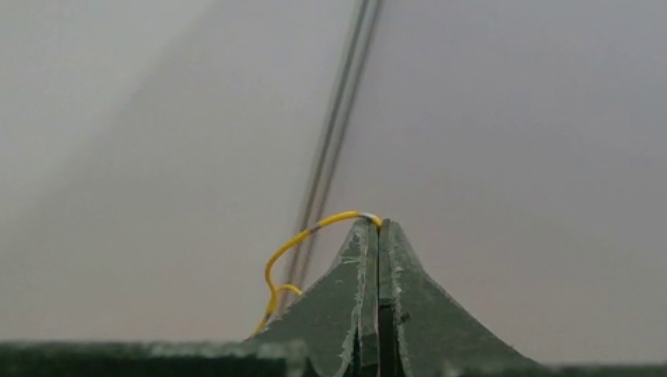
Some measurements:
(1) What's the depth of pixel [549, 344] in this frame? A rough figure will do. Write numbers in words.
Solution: Eighty-eight centimetres
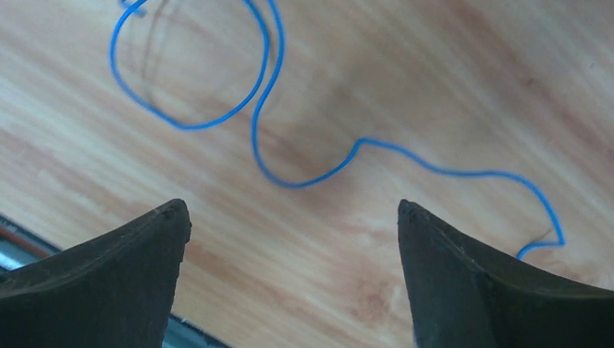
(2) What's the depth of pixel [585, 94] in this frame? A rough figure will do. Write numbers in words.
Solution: Fifteen centimetres
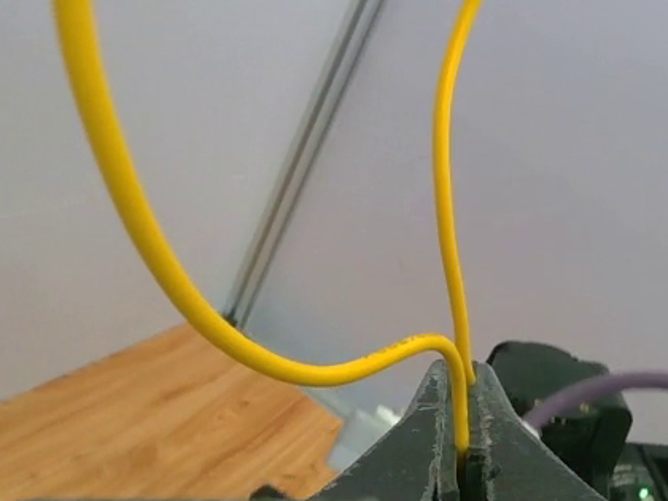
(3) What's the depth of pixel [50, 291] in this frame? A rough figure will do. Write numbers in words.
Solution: Seventy-three centimetres
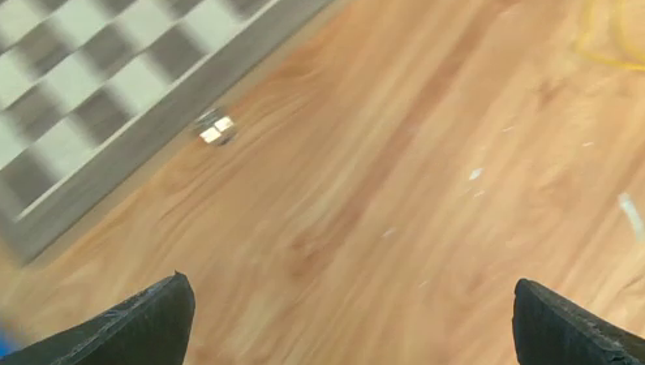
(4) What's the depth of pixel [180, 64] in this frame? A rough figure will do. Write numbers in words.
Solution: Thirty-seven centimetres
